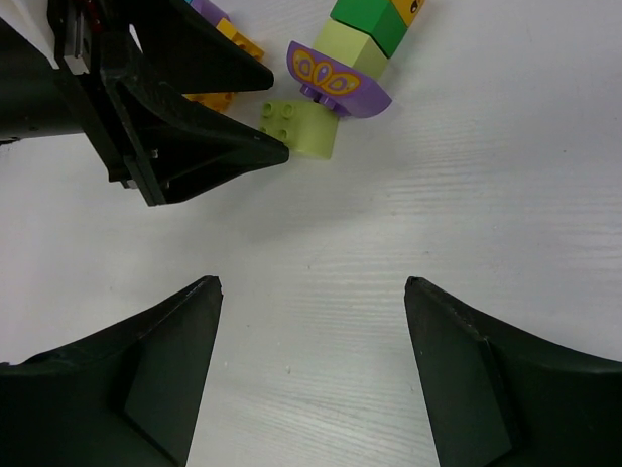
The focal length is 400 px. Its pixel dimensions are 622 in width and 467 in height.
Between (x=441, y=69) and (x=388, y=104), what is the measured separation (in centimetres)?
3.4

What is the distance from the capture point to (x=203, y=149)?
0.214 m

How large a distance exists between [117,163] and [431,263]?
17.5 cm

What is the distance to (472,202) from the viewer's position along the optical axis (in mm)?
208

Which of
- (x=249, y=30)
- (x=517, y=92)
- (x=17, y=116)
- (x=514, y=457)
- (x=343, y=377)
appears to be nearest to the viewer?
(x=514, y=457)

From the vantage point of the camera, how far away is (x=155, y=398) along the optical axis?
9.2cm

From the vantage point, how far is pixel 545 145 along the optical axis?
0.632 ft

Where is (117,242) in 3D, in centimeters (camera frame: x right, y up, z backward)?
(-17.3, -0.8, -35.3)

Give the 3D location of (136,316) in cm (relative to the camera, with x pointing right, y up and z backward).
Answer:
(-4.6, -2.2, -10.4)

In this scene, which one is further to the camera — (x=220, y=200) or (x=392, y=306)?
(x=220, y=200)

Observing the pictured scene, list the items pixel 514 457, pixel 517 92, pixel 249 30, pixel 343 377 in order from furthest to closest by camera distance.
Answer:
1. pixel 249 30
2. pixel 343 377
3. pixel 517 92
4. pixel 514 457

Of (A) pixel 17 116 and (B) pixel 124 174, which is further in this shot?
(B) pixel 124 174

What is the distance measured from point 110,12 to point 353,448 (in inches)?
10.05

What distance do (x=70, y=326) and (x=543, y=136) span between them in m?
0.417

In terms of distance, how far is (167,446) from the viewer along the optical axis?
0.325 ft

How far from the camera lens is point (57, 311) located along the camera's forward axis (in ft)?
1.289

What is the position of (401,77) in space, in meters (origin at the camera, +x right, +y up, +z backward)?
(0.053, 0.092, -0.232)

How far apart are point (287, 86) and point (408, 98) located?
0.287ft

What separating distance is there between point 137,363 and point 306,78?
7.44 inches

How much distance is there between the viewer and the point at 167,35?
22.0 cm

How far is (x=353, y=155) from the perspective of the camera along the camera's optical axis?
0.244 meters

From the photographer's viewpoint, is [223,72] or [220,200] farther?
[220,200]

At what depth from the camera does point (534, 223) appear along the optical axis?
193mm
